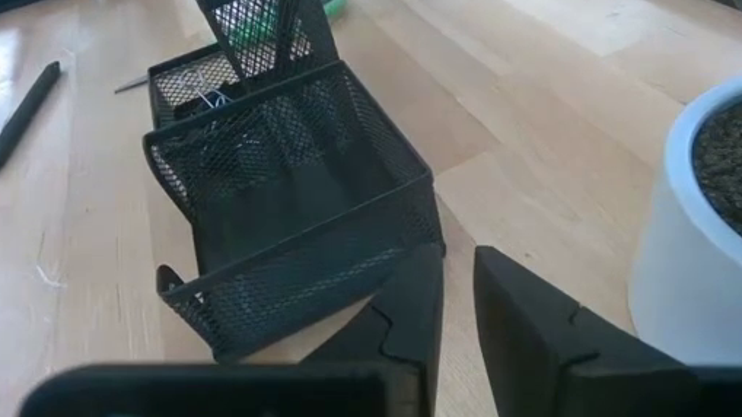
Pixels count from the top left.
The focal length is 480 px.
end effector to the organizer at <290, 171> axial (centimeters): 15.6
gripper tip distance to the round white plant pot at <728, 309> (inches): 2.9
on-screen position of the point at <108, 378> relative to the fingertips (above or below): below
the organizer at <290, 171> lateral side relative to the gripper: left
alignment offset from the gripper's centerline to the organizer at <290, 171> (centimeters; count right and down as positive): [-8.1, 2.4]
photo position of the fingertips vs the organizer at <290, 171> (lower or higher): lower
